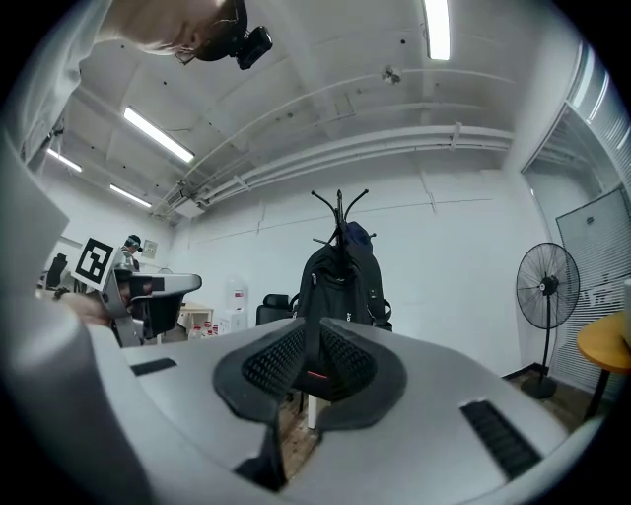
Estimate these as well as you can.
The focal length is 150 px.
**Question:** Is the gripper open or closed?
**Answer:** It looks closed or nearly closed.

**Question:** Now find how far the backpack seen at (339, 281) is from pixel (420, 201). Answer in a sentence.
**Answer:** They're about 1.65 m apart.

**Question:** What's the depth to pixel (420, 201)? Tell me briefly.
**Answer:** Looks like 1.49 m.

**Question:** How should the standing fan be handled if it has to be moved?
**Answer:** Switch it off first and lift it by its pole, keeping fingers away from the blades.

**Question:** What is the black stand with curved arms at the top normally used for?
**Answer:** It is normally used for hanging up coats, bags and hats.

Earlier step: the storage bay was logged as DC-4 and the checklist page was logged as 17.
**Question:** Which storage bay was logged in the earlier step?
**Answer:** DC-4

**Question:** At what distance from the camera does pixel (302, 224) appear? Answer in a sentence.
**Answer:** Pixel (302, 224) sits about 2.01 m away.

**Question:** I'd like the distance from the camera to the backpack seen at (339, 281). Tell me briefly.
**Answer:** 0.49 m or so.

